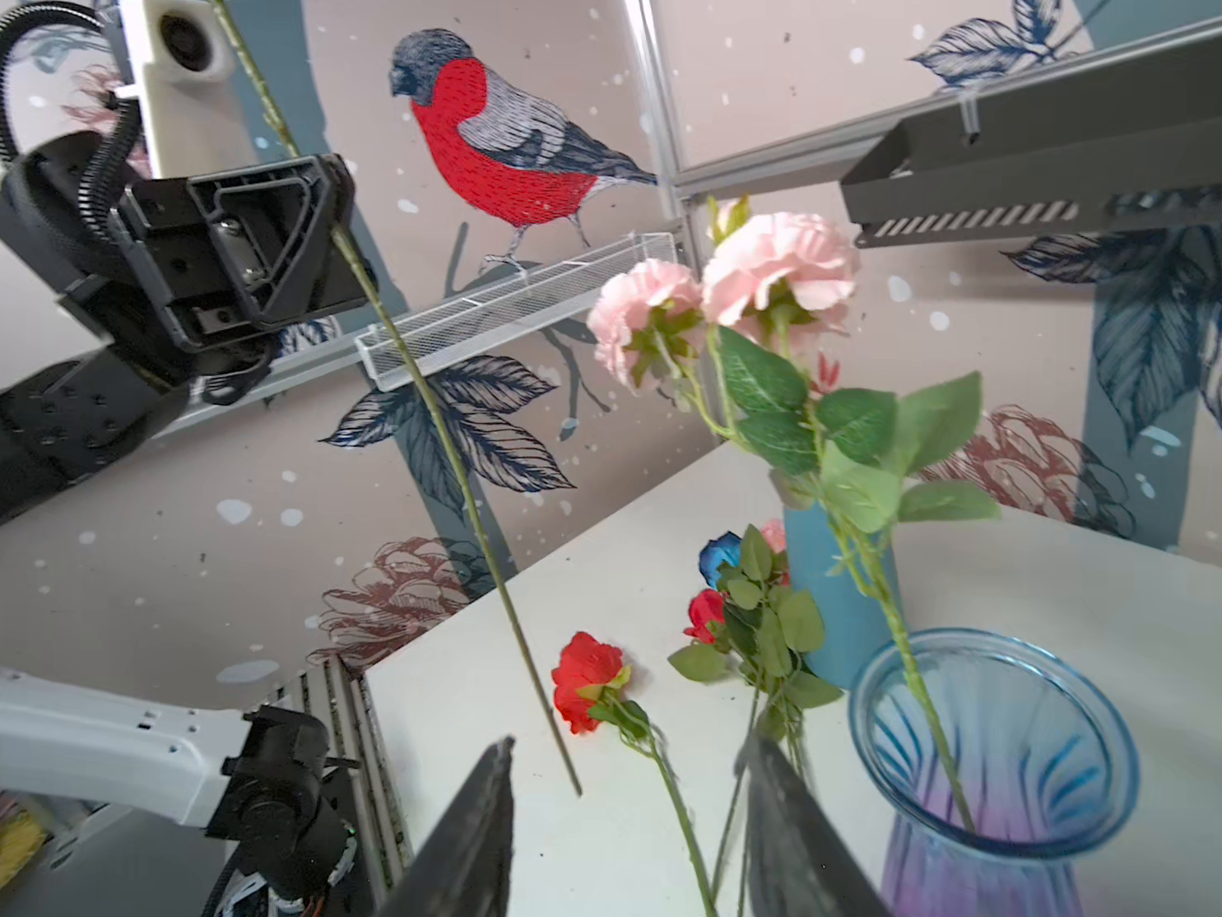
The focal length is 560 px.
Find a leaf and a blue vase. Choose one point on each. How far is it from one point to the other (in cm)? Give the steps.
Leaf: pixel (768, 388), depth ≈ 24.4 cm
Blue vase: pixel (976, 892), depth ≈ 23.5 cm
Difference across the image ≈ 22.0 cm
Depth difference = 24.4 − 23.5 = 0.9 cm
Total distance = √(difference across the image² + depth difference²) = √(22.0² + 0.9²) = 22.0 cm
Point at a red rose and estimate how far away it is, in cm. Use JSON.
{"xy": [708, 604], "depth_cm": 59.7}
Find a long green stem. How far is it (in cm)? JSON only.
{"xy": [356, 267], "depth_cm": 27.7}
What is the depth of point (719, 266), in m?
0.270
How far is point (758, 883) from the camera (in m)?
0.084
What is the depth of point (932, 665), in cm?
26.9
